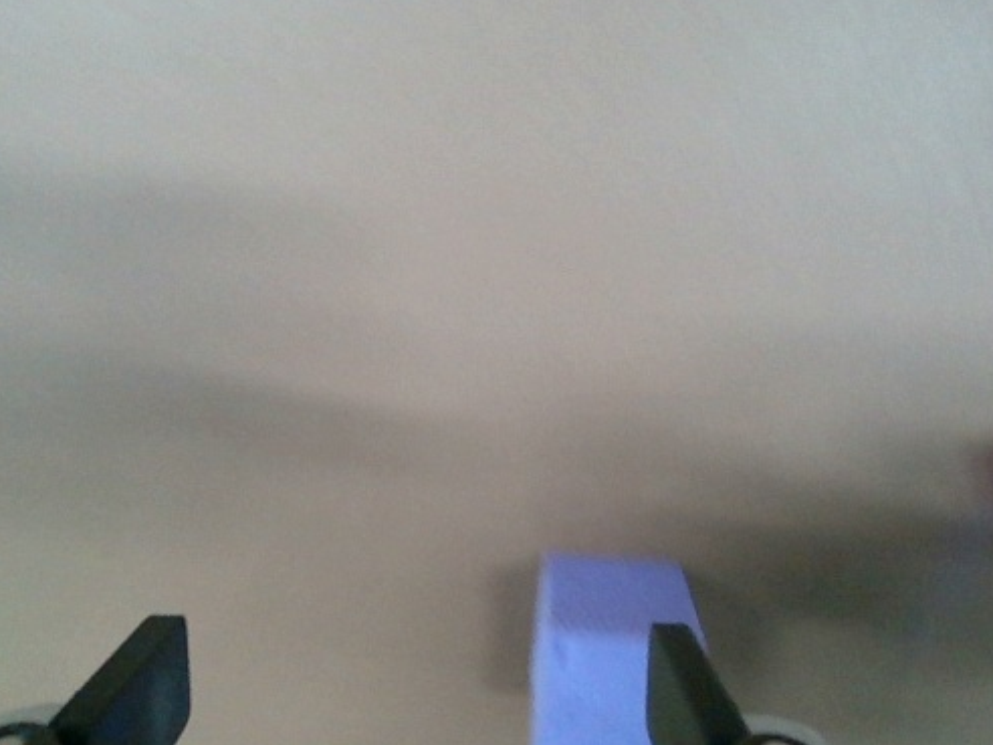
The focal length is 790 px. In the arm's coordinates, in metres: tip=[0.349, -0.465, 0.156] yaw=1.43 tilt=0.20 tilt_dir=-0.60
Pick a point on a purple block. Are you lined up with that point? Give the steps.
Purple block: at (610, 687)
Spot straight below the gripper: (478, 413)
Error right in the image ≈ 0.052 m
Error up in the image ≈ -0.088 m
Image right, in the arm's axes = (cos(yaw), sin(yaw)) = (cos(1.43), sin(1.43)) = (0.140, 0.990)
Image up, in the arm's axes = (-sin(yaw), cos(yaw)) = (-0.990, 0.140)
Move = error right × image right + error up × image up = 0.052 × (0.140, 0.990) + (-0.088) × (-0.990, 0.140) = (0.094, 0.039) m
Target = tip + move = (0.349, -0.465) + (0.094, 0.039) = (0.443, -0.426) m
Distance to move = √(0.094² + 0.039²) = 0.102 m
Lined up (within 0.02 m)? 0.102 ≥ 0.02, so no
